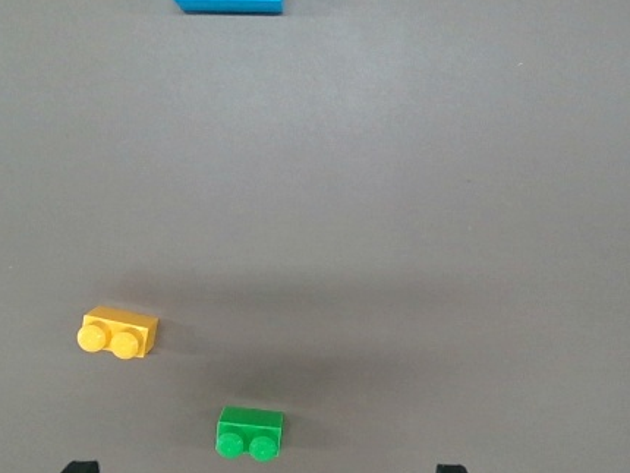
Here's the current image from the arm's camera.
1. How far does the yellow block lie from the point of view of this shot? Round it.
Around 0.52 m.
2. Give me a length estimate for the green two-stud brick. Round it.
close to 0.06 m
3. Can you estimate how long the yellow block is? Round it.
I'd put the yellow block at 0.07 m.
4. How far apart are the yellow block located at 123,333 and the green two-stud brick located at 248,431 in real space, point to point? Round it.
My estimate is 0.15 m.
